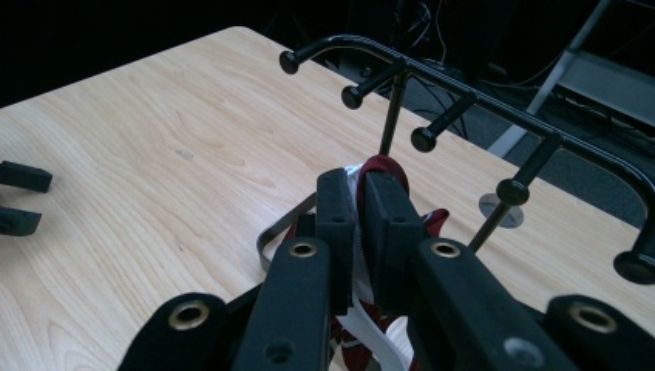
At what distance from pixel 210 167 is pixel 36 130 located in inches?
8.90

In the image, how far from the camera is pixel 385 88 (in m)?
1.649

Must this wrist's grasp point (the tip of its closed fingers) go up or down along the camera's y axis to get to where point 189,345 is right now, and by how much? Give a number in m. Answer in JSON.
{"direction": "down", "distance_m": 0.018}

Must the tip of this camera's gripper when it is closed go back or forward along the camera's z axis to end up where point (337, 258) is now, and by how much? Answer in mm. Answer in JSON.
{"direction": "back", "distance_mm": 33}

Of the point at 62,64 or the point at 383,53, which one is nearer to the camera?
the point at 383,53

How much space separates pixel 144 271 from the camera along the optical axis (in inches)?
11.73

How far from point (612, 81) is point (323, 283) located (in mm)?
1650

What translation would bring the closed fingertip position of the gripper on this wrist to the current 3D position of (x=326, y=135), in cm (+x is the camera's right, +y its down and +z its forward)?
(-0.9, -7.2, 32.8)

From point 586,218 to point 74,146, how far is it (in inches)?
23.55

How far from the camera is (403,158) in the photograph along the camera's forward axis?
1.379ft

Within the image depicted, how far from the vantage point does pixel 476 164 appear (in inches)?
16.67

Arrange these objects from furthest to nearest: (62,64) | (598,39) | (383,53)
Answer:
(598,39), (62,64), (383,53)

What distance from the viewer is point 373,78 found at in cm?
18.2

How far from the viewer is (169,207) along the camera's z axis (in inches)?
13.59

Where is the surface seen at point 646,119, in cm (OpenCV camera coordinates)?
(118.9, -24.3, 124.3)

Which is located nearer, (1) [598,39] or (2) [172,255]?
(2) [172,255]

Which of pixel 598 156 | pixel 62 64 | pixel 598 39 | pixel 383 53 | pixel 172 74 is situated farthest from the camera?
pixel 598 39

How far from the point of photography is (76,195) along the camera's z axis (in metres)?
0.348

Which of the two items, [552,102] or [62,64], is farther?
[552,102]

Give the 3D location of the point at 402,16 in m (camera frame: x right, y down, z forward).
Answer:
(0.369, -0.826, 1.635)

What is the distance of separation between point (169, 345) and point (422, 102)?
1712 millimetres

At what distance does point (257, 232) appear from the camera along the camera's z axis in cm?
33.3

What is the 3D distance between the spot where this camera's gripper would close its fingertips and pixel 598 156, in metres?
0.124

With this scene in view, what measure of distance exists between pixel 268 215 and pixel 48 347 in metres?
0.199

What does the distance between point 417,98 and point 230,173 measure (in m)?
1.454

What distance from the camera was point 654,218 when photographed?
134 millimetres

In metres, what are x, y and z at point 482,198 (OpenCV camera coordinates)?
(0.180, 0.016, 0.388)
